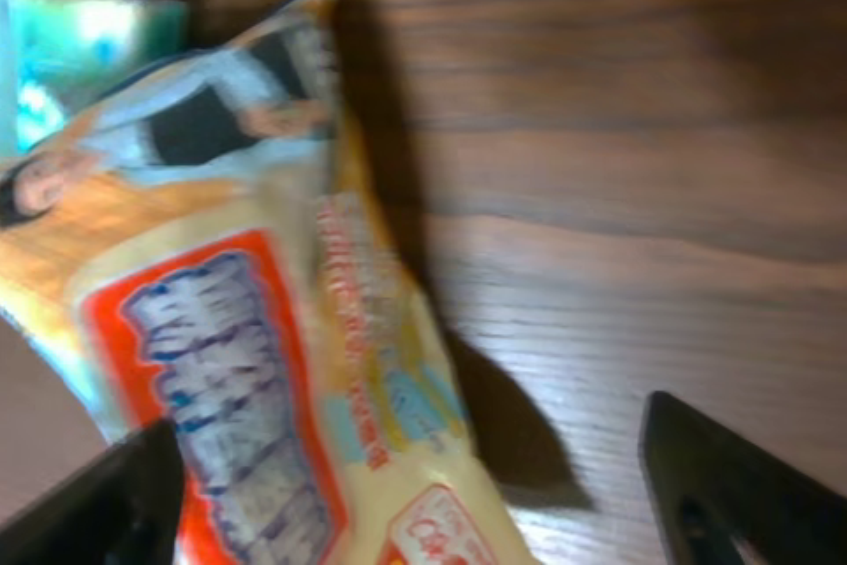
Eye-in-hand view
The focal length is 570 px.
Need to align with the packet seen at (173, 242): what's my horizontal and vertical correction?
A. 4.8 centimeters to the right, 2.0 centimeters up
B. 4.8 centimeters to the left, 2.0 centimeters down
C. 4.8 centimeters to the right, 2.0 centimeters down
D. 4.8 centimeters to the left, 2.0 centimeters up
D
How far away along the pointing direction is the packet seen at (173, 242) from the gripper fingertips?
A. 4.1 centimeters
B. 1.6 centimeters
C. 2.5 centimeters
D. 1.0 centimeters
A
